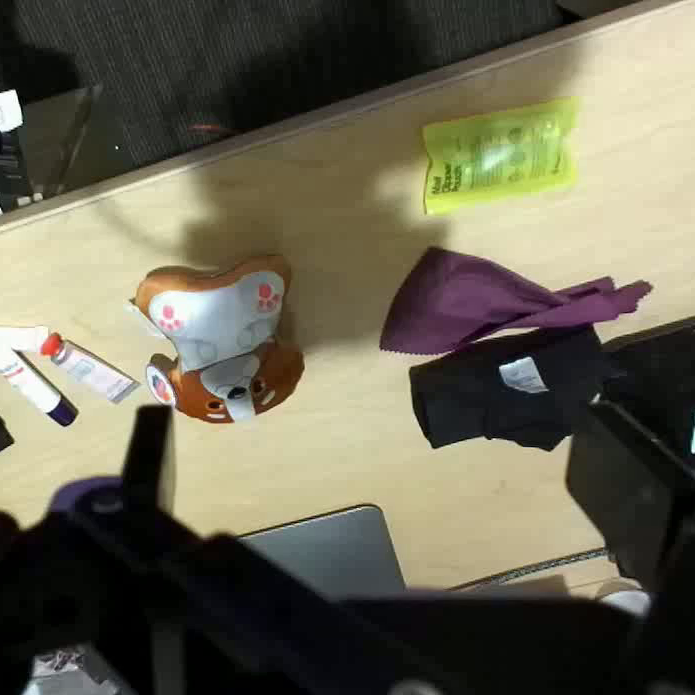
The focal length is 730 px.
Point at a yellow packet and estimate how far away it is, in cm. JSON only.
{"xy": [500, 155], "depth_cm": 46.3}
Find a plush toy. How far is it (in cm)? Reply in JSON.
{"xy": [225, 340], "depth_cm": 48.6}
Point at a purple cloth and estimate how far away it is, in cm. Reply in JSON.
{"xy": [485, 300], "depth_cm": 52.5}
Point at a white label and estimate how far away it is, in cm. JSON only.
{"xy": [523, 376], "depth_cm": 52.9}
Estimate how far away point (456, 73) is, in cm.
44.9
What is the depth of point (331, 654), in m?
0.08
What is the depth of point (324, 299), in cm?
54.2
